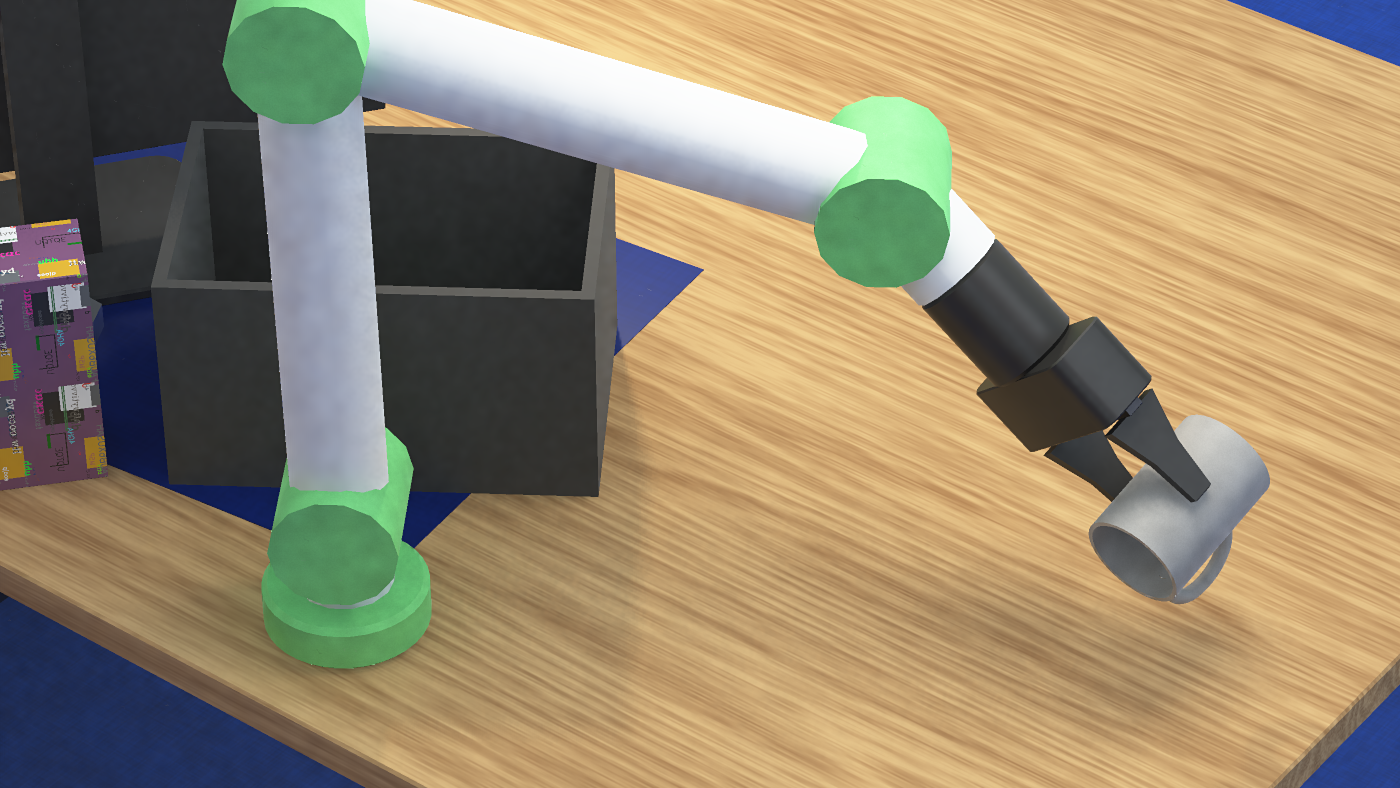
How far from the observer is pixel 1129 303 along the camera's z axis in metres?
3.390

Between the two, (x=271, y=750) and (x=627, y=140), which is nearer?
(x=627, y=140)

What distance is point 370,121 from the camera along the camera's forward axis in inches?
140.99

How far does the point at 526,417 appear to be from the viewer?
124.86 inches

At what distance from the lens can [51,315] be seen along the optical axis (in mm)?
3137

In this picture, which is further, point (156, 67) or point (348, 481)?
point (156, 67)

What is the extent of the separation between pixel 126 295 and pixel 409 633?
0.454 meters

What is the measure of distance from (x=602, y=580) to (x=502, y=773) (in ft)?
0.668

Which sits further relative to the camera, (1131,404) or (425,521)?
(425,521)

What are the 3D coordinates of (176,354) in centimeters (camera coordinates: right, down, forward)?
(-35.7, -2.7, 315.4)

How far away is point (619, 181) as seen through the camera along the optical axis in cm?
351.6

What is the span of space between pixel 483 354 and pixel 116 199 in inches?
18.26

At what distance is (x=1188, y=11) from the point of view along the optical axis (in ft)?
12.146

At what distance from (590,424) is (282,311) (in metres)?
0.318

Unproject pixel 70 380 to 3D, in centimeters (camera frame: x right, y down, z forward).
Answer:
(-43.2, -0.9, 317.3)

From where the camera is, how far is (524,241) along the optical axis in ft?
10.880

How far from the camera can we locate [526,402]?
3.163 meters
